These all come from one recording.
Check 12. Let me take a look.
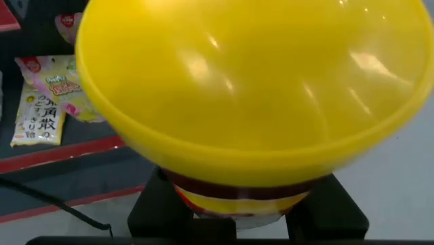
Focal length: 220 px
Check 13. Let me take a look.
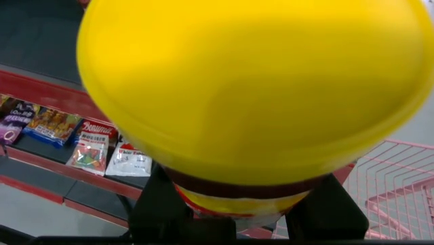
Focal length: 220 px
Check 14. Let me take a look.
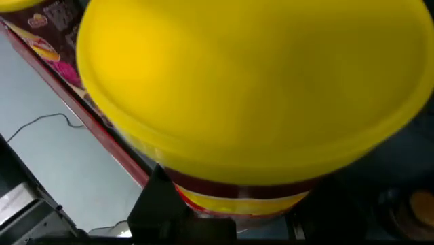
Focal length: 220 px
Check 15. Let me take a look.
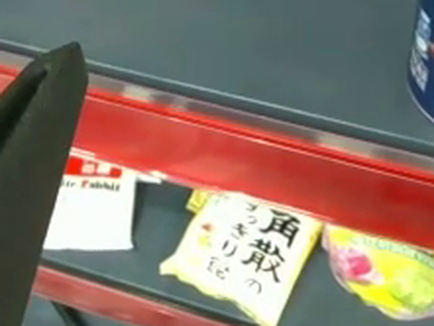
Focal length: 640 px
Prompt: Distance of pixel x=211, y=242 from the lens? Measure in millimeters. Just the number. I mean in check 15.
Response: 661

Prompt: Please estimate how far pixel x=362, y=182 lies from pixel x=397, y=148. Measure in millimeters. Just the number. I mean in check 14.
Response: 73

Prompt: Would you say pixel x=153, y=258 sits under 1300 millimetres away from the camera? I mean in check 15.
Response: yes

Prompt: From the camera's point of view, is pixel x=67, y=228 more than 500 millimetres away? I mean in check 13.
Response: yes

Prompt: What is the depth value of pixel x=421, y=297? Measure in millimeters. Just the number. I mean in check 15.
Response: 577

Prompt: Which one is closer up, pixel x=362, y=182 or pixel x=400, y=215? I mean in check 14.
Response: pixel x=400, y=215

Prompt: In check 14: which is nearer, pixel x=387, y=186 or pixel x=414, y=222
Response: pixel x=414, y=222

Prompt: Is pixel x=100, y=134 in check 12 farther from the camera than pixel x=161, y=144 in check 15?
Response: yes

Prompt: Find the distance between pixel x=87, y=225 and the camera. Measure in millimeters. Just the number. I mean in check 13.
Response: 1000

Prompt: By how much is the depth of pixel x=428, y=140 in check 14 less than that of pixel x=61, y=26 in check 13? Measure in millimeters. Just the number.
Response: 83

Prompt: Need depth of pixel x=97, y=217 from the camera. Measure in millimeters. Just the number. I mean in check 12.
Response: 961

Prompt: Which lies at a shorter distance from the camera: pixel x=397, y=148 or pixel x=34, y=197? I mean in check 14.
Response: pixel x=397, y=148

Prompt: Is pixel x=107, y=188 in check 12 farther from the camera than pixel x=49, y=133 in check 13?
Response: yes

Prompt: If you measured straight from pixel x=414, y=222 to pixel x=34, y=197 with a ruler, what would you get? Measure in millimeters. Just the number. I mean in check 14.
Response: 580

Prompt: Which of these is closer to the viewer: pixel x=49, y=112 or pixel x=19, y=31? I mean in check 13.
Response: pixel x=19, y=31

